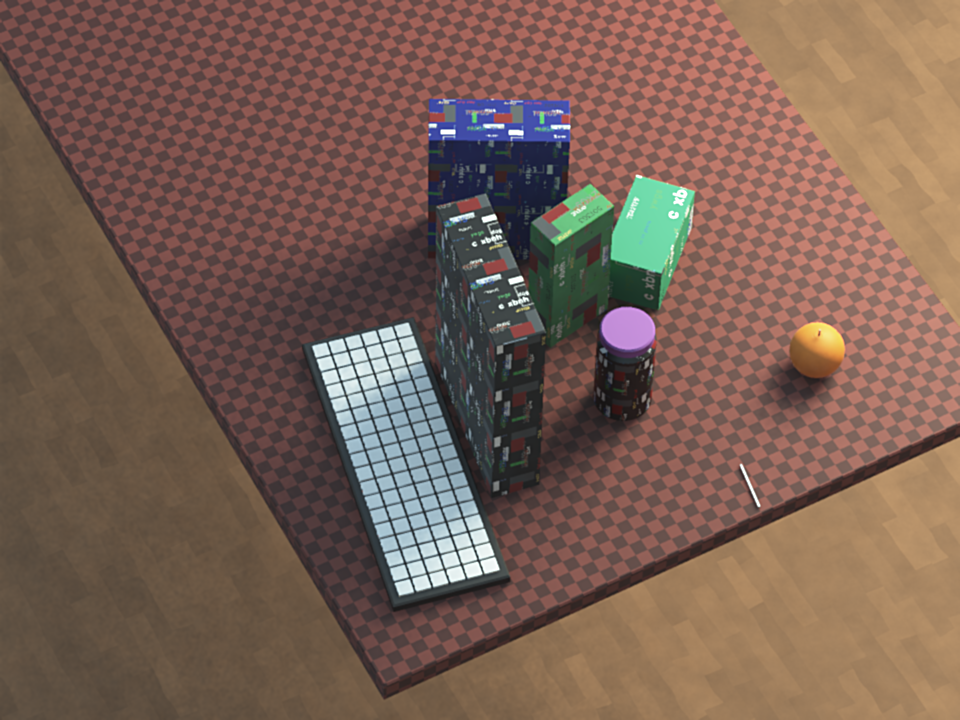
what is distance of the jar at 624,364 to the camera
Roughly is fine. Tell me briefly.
Estimated at 4.0 m.
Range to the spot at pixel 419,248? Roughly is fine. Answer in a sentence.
Its depth is about 4.2 m.
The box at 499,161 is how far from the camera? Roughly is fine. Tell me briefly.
Roughly 4.1 m from the viewpoint.
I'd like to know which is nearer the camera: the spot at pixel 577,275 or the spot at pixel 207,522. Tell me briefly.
Looks like the spot at pixel 577,275.
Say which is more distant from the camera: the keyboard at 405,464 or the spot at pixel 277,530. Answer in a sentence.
That would be the spot at pixel 277,530.
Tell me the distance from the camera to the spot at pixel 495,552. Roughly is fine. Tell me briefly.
Approximately 4.0 m.
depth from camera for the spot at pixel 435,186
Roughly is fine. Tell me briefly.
Approximately 4.1 m.
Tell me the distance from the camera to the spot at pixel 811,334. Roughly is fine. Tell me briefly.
Maybe 4.1 m.
